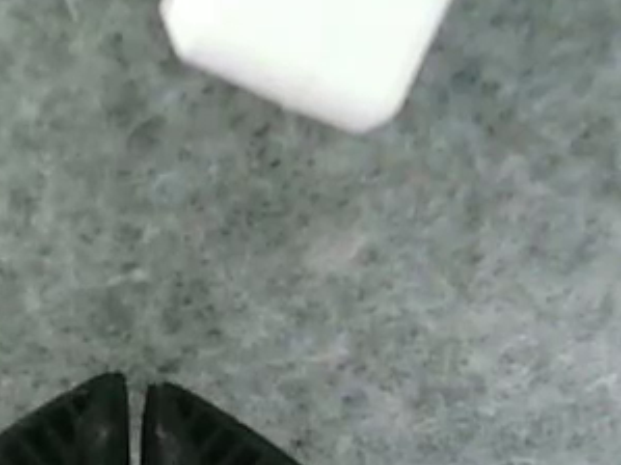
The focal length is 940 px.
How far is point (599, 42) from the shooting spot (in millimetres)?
113

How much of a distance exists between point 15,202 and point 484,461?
0.073 meters

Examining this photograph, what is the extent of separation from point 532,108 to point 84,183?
0.176 ft

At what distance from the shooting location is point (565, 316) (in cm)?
12.7

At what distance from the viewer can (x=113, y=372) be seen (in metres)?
0.121

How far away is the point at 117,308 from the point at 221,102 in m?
0.030

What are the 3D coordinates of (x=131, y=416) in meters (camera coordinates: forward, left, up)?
(0.124, 0.024, -0.025)

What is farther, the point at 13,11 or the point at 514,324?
the point at 514,324

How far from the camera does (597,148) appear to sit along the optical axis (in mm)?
119

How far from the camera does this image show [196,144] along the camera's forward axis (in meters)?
0.111

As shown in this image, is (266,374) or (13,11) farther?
(266,374)

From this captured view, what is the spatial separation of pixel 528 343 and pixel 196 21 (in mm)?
73

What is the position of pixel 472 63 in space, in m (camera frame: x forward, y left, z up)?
(0.112, -0.018, 0.019)

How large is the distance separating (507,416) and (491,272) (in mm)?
22

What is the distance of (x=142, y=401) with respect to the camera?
124 mm

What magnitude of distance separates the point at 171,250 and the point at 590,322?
5.5 centimetres

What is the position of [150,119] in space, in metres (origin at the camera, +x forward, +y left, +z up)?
(0.109, 0.019, 0.013)

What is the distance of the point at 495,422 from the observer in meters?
0.132

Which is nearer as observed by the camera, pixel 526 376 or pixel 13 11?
pixel 13 11

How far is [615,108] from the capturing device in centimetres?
11.7

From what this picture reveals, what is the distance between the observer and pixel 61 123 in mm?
107
